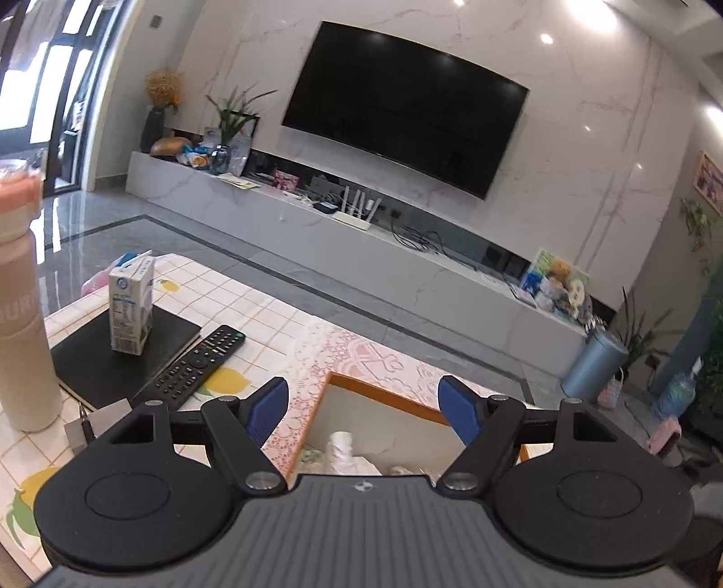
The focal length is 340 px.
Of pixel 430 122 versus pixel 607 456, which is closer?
pixel 607 456

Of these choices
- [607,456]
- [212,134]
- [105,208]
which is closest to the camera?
[607,456]

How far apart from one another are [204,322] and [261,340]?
0.306ft

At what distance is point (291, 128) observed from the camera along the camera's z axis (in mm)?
1787

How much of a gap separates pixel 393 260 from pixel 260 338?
1.271 metres

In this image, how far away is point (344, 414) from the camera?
32.2cm

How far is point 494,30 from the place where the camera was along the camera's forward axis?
1.323 meters

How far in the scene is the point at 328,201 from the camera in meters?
1.886

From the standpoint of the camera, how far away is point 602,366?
1429mm

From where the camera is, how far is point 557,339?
5.409 feet

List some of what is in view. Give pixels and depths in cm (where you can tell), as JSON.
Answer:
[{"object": "milk carton", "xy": [131, 310], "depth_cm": 31.8}, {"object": "black remote", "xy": [199, 367], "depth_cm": 37.7}, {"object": "black notebook", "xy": [113, 358], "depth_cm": 32.5}, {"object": "tall beige bottle", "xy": [23, 317]}]

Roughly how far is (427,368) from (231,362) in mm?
333

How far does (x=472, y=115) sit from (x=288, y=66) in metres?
1.116

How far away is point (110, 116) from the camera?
1.544 meters

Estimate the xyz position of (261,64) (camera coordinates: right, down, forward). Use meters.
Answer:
(-0.630, -1.480, 1.648)

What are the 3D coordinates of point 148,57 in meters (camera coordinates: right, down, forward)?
(-1.485, -1.702, 1.511)

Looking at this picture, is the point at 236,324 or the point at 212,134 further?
the point at 212,134

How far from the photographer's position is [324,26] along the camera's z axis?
141.3 cm
